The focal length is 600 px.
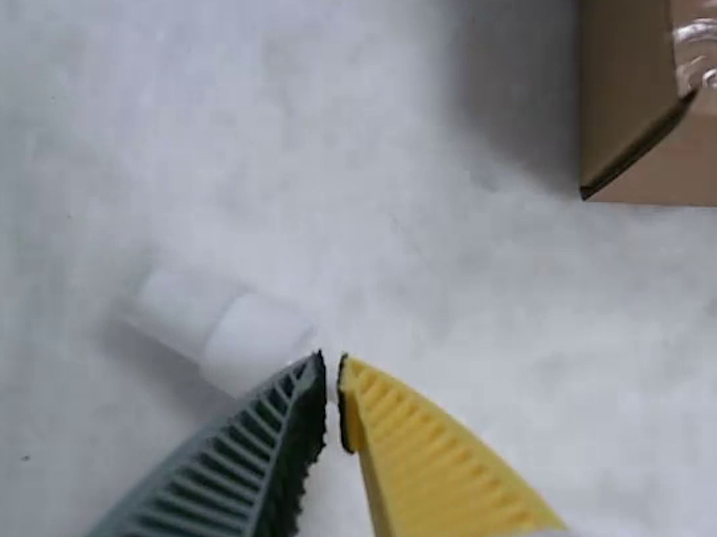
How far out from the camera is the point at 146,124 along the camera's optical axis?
0.167 m

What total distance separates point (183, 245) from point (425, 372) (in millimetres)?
73

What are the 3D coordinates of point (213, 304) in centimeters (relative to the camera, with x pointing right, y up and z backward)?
(-3.8, -1.0, -15.7)

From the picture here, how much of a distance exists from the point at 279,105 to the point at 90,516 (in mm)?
117

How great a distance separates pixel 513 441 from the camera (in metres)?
0.149

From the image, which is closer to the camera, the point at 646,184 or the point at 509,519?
the point at 509,519

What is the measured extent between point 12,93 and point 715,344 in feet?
0.659

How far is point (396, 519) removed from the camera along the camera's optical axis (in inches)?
3.28

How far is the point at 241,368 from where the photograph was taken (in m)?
0.150

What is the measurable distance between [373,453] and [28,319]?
0.360ft

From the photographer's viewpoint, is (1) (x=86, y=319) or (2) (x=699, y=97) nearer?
(2) (x=699, y=97)

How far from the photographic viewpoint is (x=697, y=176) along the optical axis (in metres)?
0.132

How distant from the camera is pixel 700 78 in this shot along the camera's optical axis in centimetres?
15.5

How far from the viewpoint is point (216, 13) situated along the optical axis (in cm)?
17.2

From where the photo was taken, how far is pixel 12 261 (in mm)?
161

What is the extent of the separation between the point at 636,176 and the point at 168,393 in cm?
12.5

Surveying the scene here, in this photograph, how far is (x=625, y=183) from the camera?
0.140 m

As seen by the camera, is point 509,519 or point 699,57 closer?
point 509,519

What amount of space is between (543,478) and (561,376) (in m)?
0.025

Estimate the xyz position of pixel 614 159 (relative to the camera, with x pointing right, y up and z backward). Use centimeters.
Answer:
(5.7, 2.4, -13.3)

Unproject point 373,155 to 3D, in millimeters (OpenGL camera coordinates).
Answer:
(4, 31, -163)
